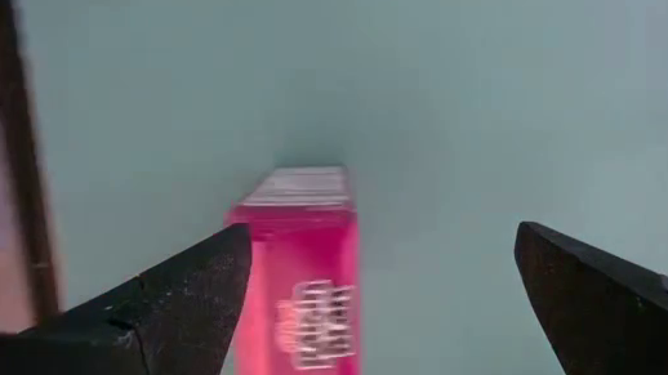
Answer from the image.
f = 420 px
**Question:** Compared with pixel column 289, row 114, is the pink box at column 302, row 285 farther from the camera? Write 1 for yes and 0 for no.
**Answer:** 0

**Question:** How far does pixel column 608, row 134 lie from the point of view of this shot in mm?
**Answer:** 247

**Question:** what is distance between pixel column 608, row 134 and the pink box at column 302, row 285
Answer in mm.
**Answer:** 224

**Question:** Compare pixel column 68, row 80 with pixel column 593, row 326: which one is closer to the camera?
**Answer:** pixel column 593, row 326

